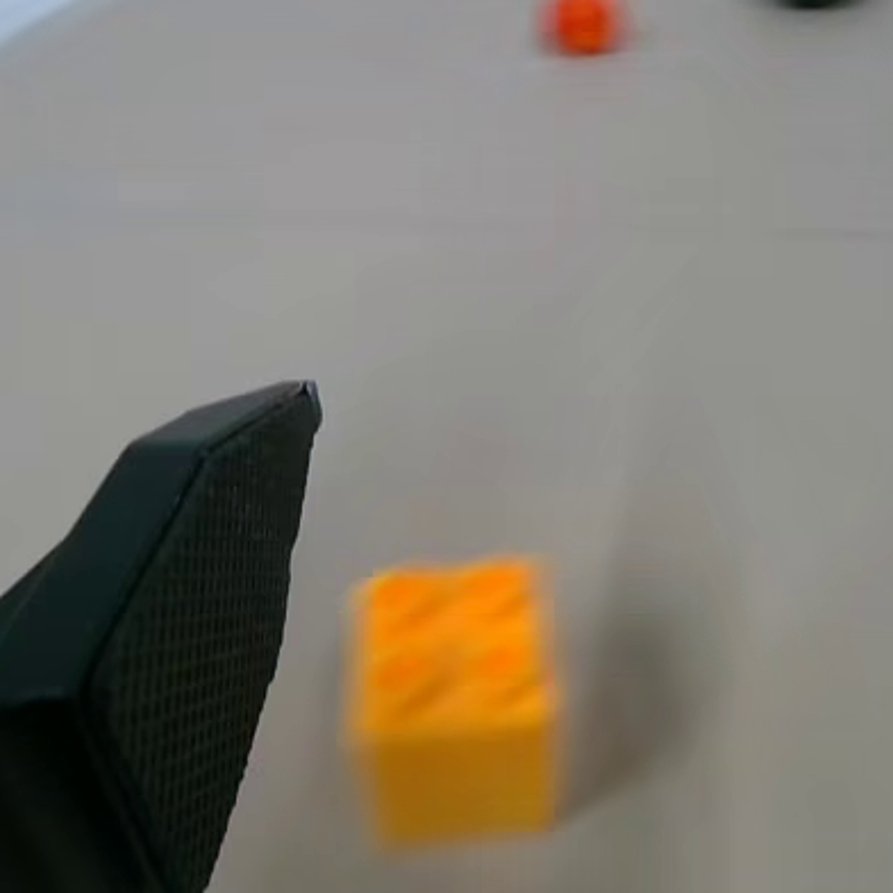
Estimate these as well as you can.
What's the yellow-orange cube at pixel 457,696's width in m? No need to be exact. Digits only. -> 0.03
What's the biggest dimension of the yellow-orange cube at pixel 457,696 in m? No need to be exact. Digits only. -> 0.05
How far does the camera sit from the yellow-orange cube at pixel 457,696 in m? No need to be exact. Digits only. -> 0.14
